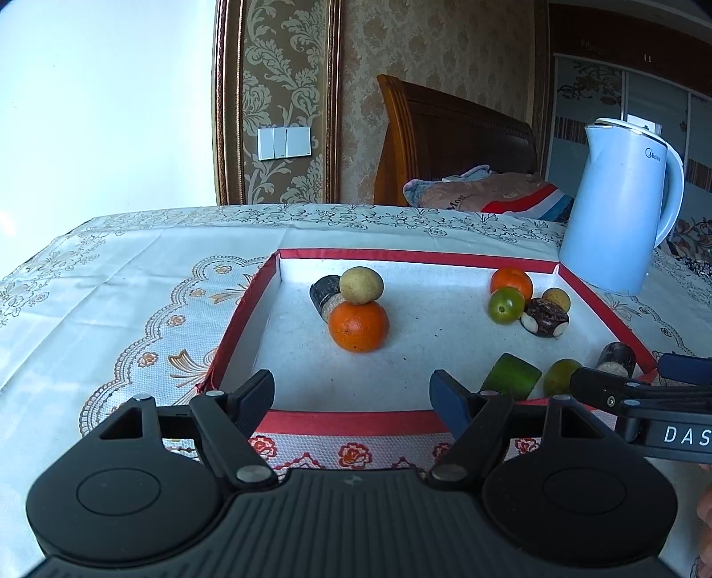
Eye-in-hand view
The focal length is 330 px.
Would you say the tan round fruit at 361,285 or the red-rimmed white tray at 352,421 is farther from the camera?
The tan round fruit, it's more distant.
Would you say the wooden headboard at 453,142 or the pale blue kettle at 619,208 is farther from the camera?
The wooden headboard, it's more distant.
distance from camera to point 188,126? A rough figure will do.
Close to 69 centimetres.
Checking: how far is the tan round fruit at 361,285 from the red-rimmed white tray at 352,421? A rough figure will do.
Best guess: 10 centimetres.
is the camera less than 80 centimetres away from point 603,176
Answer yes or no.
yes
